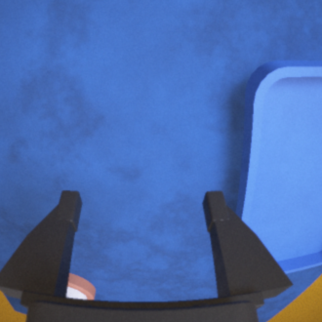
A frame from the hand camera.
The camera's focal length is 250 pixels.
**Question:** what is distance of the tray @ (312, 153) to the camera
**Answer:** The camera is 22 centimeters from the tray @ (312, 153).

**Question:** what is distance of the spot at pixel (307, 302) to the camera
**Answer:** The camera is 197 centimeters from the spot at pixel (307, 302).

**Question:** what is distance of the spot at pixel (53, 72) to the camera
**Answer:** The camera is 18 centimeters from the spot at pixel (53, 72).

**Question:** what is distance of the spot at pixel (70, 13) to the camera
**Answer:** The camera is 16 centimeters from the spot at pixel (70, 13).

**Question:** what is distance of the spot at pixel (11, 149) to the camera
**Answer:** The camera is 22 centimeters from the spot at pixel (11, 149).

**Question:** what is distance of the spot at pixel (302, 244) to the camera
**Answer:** The camera is 30 centimeters from the spot at pixel (302, 244).

